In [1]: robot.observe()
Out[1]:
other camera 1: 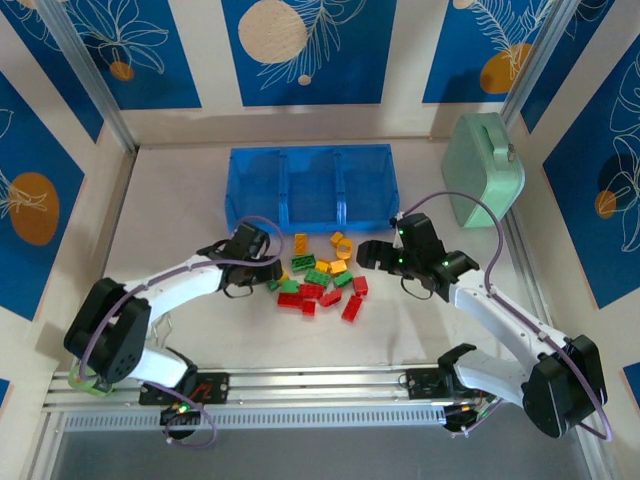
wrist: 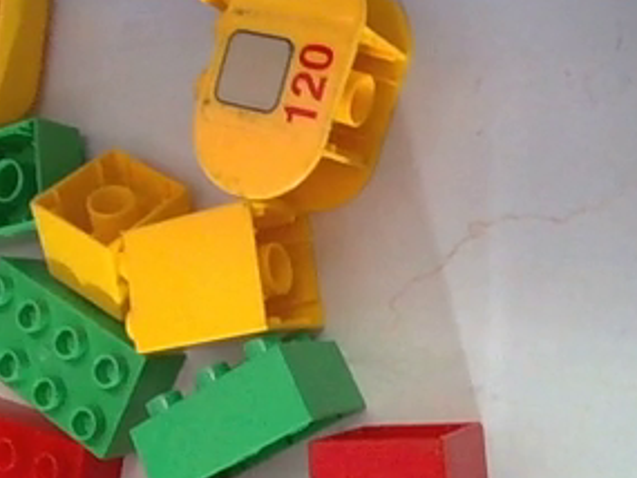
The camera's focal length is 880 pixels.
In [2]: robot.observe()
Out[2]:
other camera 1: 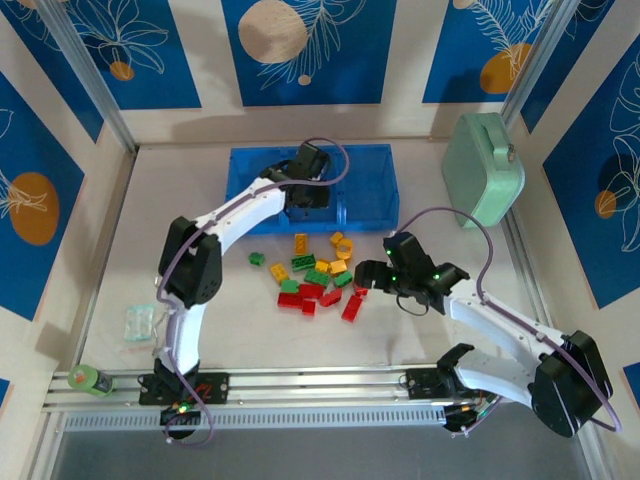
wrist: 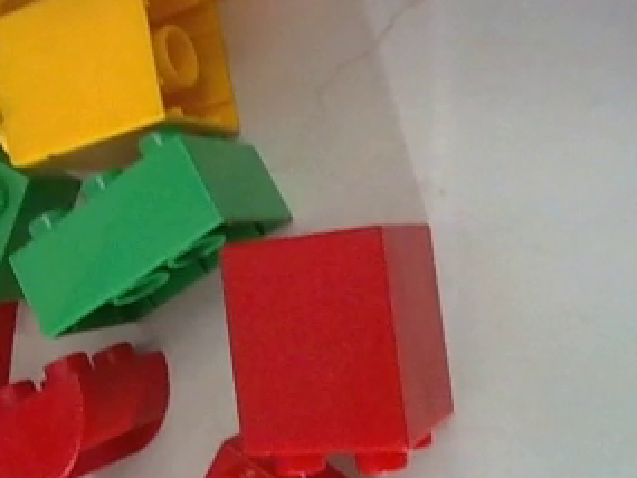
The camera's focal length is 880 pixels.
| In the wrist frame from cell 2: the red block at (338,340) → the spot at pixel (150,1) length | 7.9 centimetres. |
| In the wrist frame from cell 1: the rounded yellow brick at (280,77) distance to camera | 20.8 centimetres. |
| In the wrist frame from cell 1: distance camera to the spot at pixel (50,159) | 25.6 centimetres. |
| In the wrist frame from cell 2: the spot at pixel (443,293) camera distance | 17.7 centimetres. |
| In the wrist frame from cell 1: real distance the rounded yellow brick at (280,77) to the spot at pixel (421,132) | 4.1 centimetres. |
